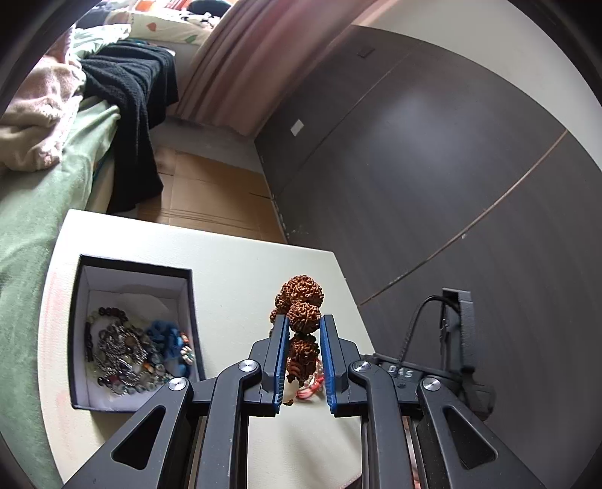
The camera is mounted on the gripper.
Depth reading at the white table seen at (233, 271) (cm)? Reply in plain English.
Answer:
It's about 28.3 cm away.
Which is closer to where the photo was taken from, the point at (399, 312) or the open black box seen at (134, 334)? Reply in plain English.
Answer:
The open black box seen at (134, 334) is closer.
The point at (286, 111) is how far from the camera (cm)? Reply in plain English.
Answer:
It's about 128.7 cm away.
